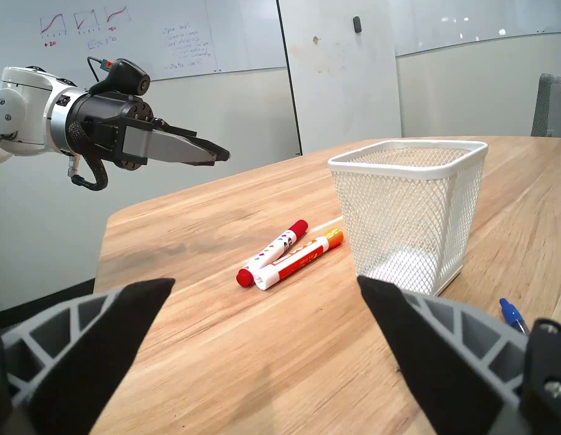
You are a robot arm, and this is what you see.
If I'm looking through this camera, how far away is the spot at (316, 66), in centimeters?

The spot at (316, 66) sits about 218.3 centimeters away.

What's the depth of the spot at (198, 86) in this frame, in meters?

Its depth is about 1.935 meters.

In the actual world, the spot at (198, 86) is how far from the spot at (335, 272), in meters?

Best guess: 1.985 meters.

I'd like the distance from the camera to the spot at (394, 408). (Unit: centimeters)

About 15.4 centimeters.

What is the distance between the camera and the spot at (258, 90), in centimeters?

I'd say 218.8 centimeters.

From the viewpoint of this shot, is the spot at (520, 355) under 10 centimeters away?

yes

